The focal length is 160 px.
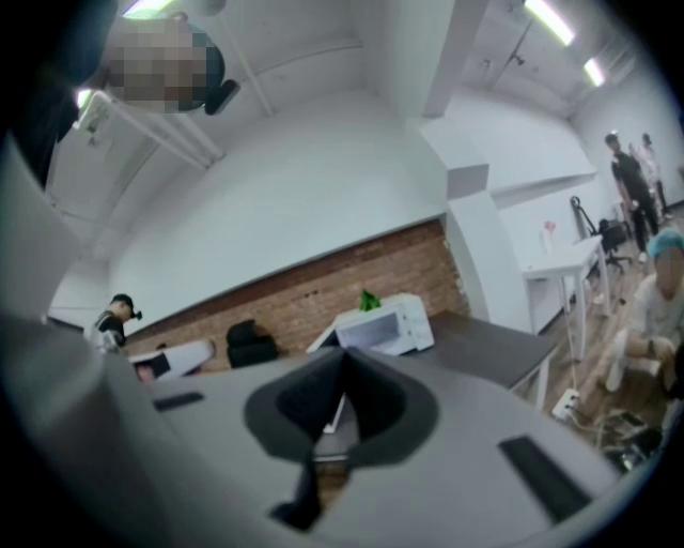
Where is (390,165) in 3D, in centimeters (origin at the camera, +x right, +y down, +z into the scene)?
(34.5, -79.0, 107.1)

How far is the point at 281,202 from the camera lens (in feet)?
3.633

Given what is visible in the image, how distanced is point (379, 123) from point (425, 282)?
142.0 cm

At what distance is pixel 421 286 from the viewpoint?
108.5 cm

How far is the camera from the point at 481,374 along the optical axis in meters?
0.357

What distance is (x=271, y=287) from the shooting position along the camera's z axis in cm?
117.0

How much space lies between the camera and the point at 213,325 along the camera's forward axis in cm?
118.5

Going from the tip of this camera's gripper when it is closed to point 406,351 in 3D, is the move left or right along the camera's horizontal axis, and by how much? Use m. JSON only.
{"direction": "right", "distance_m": 0.307}

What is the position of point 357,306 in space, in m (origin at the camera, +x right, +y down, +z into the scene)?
(0.087, 0.257, 1.106)

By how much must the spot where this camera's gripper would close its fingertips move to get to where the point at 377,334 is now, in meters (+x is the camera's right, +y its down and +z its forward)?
(0.188, 0.304, 0.738)

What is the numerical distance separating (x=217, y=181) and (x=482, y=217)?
2288 millimetres

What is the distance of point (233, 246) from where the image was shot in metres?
1.104

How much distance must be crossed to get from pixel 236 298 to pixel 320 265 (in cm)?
77.0

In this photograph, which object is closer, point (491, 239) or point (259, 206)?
point (491, 239)

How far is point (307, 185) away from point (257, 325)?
3.780 feet

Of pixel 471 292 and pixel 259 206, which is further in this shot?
pixel 259 206

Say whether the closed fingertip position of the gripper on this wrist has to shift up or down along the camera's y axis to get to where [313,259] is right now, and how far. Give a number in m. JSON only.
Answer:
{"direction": "up", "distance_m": 0.128}

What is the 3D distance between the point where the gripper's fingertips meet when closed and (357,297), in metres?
1.020

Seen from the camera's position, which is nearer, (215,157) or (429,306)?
(429,306)

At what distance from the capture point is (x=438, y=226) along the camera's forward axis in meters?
1.119

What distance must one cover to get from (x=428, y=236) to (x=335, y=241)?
69.6 centimetres

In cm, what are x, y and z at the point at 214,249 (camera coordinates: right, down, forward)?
(-108.8, -16.6, 112.1)

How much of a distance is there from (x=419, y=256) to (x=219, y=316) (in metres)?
1.731

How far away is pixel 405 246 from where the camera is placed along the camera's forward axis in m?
1.123

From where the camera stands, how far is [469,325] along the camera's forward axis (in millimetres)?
678
